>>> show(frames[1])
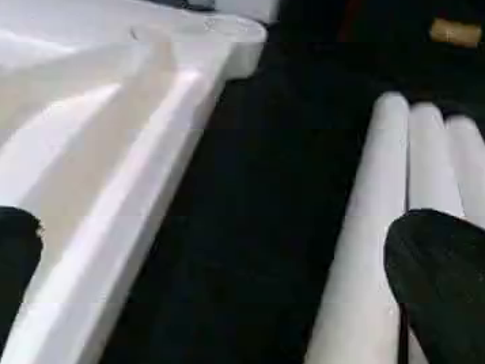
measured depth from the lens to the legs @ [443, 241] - 8.8cm
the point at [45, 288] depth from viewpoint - 21.5cm
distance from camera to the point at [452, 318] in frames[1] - 8.4cm
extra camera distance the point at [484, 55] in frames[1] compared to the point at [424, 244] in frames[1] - 50.0cm
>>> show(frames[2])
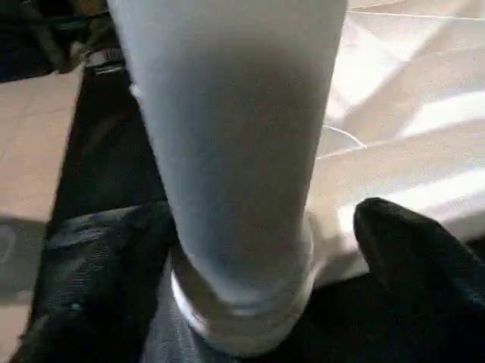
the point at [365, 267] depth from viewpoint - 13.8cm
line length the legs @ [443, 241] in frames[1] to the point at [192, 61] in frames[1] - 33.5cm
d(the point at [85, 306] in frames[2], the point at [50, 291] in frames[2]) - 9.7cm
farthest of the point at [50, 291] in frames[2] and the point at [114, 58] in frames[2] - the point at [114, 58] in frames[2]
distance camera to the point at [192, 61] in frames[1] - 40.1cm
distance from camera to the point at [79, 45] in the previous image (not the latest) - 43.2cm
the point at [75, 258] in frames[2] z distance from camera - 14.6cm
